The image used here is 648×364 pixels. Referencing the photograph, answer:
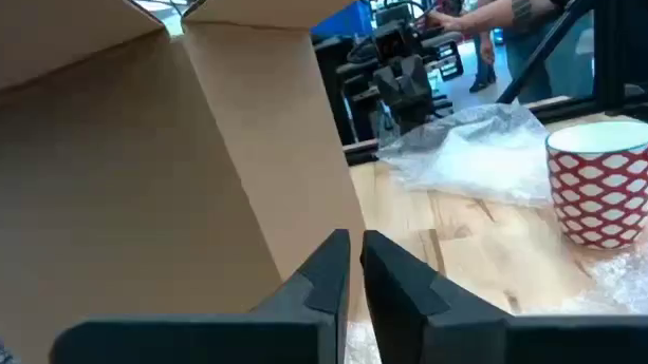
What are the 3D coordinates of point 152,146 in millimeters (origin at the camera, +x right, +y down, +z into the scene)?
(-91, -19, 183)

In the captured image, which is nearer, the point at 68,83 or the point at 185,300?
the point at 68,83

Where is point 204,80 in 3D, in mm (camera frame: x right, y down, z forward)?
(-59, -50, 170)

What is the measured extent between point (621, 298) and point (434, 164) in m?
0.323

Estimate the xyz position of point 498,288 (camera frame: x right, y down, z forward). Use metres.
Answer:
(0.149, 0.091, 0.287)

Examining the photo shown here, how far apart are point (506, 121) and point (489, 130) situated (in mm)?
29

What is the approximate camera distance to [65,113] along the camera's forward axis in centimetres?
18.6

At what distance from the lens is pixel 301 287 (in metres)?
0.067

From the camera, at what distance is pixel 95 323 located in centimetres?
3.4

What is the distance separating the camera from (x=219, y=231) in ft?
0.643

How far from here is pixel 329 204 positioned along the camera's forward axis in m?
0.313

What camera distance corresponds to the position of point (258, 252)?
7.75 inches

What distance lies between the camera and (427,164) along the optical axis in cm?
56.1

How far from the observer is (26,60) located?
16.3cm

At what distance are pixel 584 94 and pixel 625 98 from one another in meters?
0.067

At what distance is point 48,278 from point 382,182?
444 mm

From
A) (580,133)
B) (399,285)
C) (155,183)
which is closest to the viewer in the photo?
(399,285)

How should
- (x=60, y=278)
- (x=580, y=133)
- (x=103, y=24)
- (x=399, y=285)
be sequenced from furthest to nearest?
(x=580, y=133)
(x=60, y=278)
(x=103, y=24)
(x=399, y=285)

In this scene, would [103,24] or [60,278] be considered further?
[60,278]

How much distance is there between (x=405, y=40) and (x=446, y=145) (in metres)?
0.175

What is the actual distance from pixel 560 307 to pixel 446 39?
0.404m

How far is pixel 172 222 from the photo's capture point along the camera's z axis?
0.652 ft

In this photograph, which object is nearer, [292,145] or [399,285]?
[399,285]
